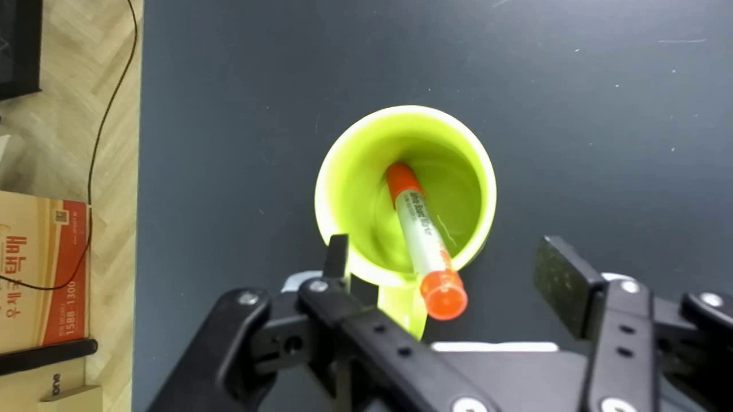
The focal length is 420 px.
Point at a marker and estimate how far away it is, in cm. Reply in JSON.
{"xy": [421, 229], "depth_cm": 19.6}
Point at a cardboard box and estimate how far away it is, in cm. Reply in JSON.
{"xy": [40, 274], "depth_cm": 116.4}
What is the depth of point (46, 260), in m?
1.185
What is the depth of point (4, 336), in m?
1.067
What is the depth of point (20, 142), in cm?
145.8
